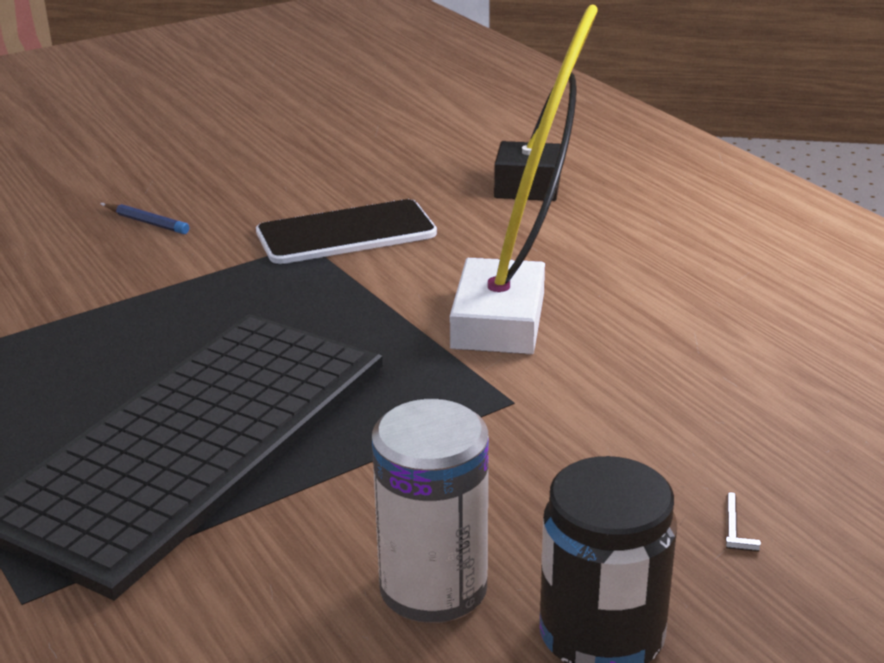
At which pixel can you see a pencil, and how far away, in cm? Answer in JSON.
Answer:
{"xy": [149, 217], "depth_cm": 122.4}

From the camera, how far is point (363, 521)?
851mm

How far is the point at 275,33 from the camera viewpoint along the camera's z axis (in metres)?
1.712

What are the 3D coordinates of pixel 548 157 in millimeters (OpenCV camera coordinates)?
(104, -169, 1257)

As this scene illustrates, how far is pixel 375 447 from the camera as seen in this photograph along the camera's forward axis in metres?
0.724

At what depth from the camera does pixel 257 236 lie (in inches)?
47.54

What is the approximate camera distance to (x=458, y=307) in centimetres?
102.2

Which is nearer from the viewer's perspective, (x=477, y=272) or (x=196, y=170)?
(x=477, y=272)

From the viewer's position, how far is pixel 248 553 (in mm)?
826

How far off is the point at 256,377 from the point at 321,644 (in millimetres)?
267

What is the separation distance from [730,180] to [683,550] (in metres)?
0.573

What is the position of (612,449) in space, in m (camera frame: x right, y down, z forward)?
(0.121, 0.083, 0.916)

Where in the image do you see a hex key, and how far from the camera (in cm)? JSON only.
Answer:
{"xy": [733, 528], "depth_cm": 83.1}

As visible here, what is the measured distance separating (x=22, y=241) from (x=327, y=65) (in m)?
0.531

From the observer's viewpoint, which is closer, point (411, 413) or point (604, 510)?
point (604, 510)

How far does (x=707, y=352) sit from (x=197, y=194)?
1.791 ft

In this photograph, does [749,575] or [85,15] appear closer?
[749,575]

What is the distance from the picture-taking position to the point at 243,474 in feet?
2.871

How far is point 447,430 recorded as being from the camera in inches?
28.72
